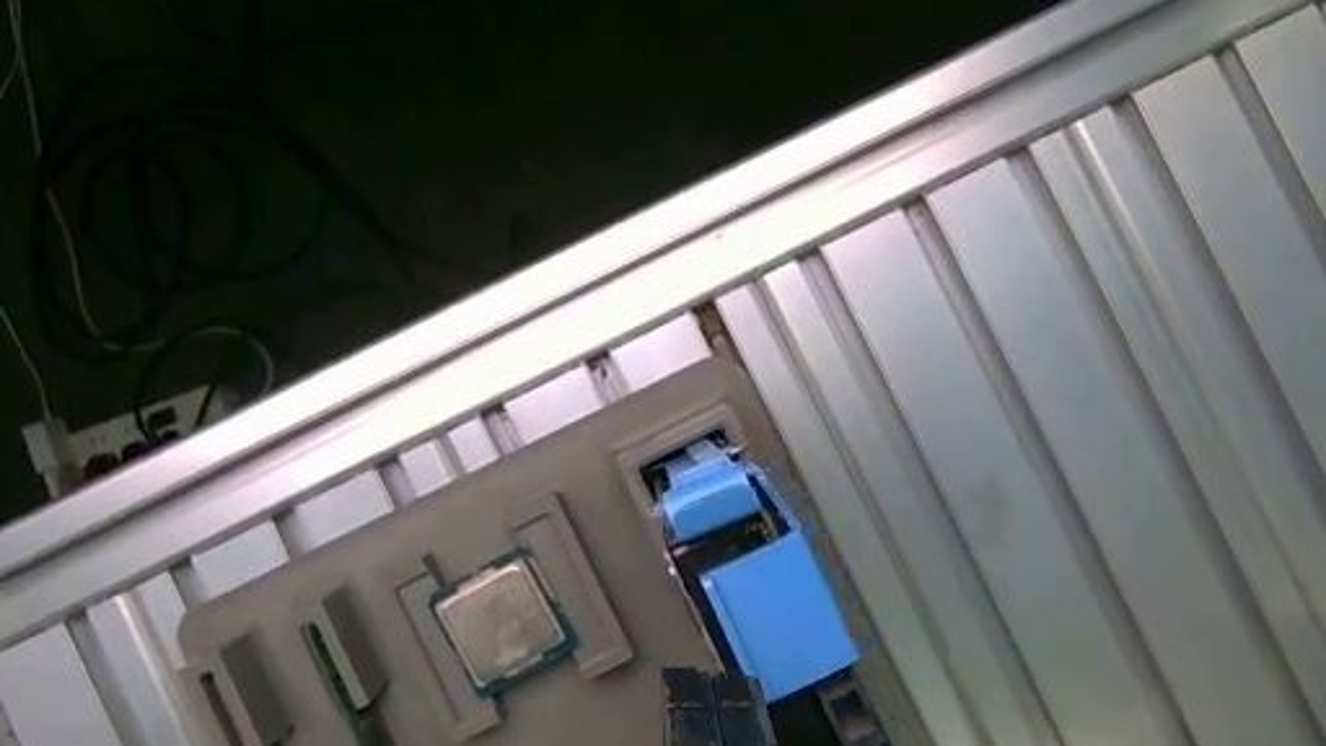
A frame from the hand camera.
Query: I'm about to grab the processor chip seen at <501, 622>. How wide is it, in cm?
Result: about 3.5 cm
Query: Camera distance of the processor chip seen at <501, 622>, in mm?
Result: about 326 mm
